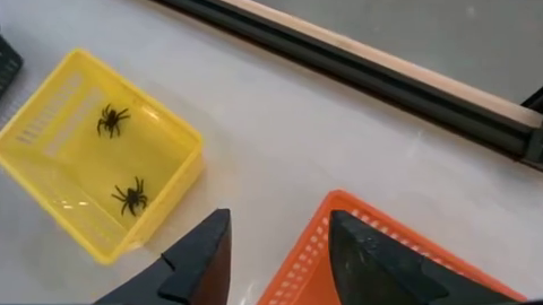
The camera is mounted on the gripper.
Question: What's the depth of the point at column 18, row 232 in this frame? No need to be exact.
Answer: ~32 cm

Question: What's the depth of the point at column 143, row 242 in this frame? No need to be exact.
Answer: ~29 cm

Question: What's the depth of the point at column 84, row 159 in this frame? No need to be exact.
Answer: ~33 cm

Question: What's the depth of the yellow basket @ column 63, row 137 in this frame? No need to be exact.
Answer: ~33 cm

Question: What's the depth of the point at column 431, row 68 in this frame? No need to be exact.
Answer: ~120 cm

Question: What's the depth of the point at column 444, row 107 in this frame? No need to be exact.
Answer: ~30 cm

